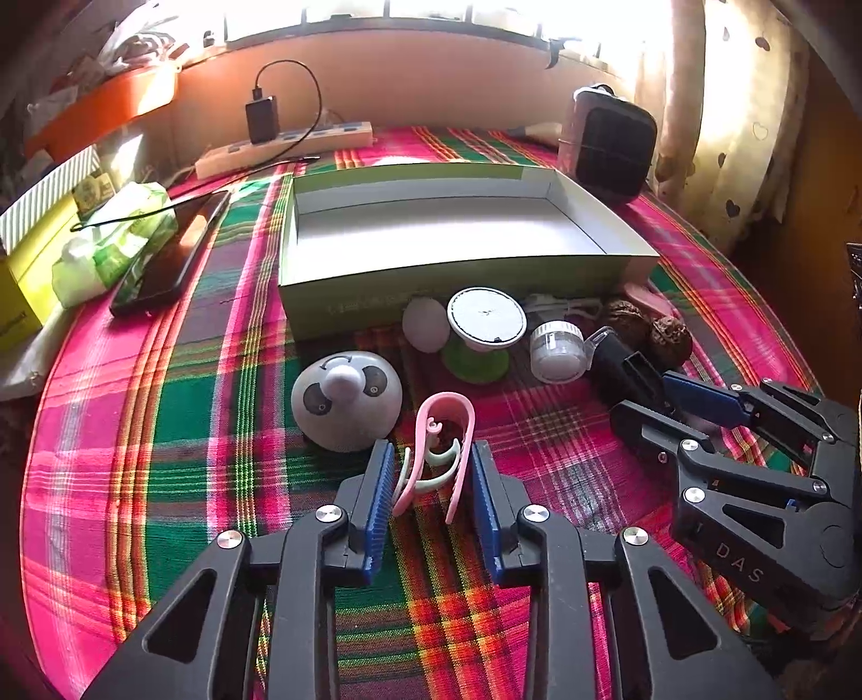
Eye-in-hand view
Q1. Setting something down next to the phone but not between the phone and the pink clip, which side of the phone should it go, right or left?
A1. left

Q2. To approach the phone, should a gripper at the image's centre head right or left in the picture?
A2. left

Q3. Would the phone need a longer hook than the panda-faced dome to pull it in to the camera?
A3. yes

